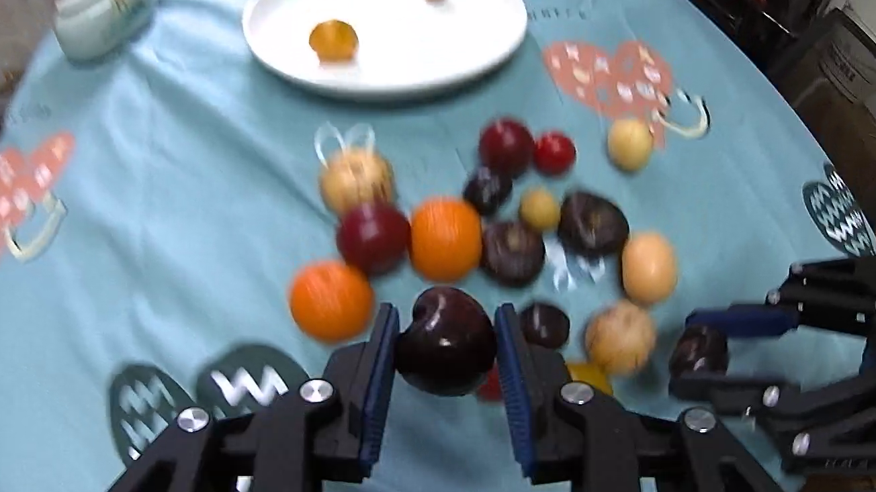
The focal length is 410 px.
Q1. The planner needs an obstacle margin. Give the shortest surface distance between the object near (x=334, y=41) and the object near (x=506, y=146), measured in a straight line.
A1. About 5.1in

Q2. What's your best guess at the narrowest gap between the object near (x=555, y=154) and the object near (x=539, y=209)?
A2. About 0.9in

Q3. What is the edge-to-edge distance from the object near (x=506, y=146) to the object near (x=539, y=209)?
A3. About 0.6in

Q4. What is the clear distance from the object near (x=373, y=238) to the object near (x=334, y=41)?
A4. About 6.0in

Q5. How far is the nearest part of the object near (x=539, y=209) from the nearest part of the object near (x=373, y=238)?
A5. About 2.8in

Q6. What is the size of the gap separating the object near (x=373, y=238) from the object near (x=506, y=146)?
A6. About 2.8in

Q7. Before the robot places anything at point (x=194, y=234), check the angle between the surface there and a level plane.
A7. About 0 deg

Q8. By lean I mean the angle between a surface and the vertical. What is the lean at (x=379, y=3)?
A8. About 89 deg

